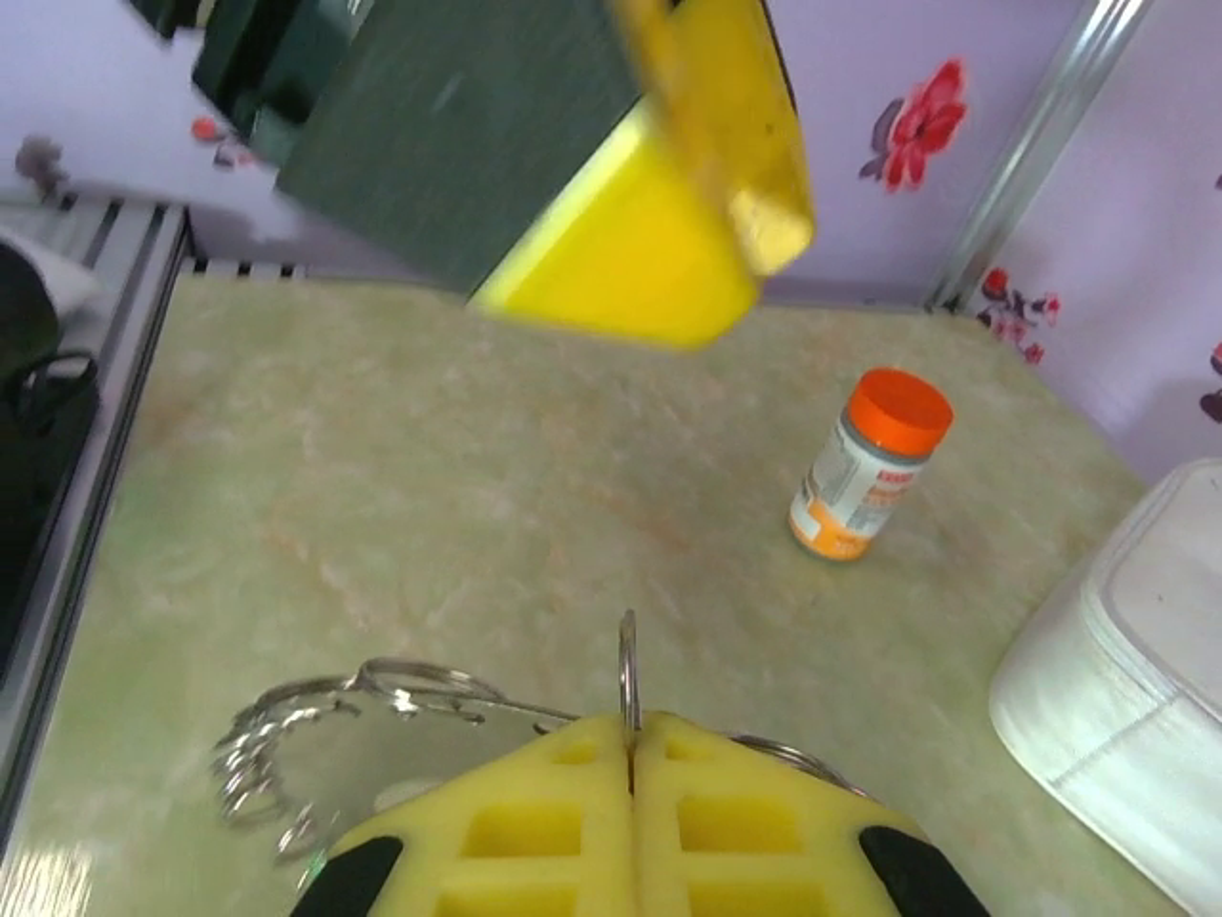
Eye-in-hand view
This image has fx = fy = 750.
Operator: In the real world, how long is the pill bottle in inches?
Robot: 4.5
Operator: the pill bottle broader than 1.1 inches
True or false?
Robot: True
